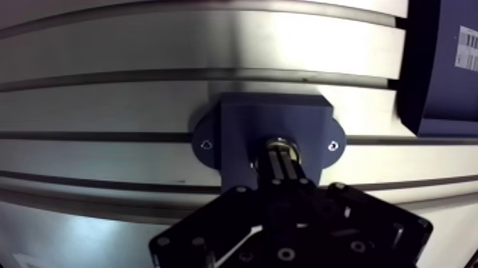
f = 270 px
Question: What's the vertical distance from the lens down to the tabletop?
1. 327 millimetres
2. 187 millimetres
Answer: 2

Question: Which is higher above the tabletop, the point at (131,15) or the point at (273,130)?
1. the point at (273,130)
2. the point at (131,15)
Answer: 1

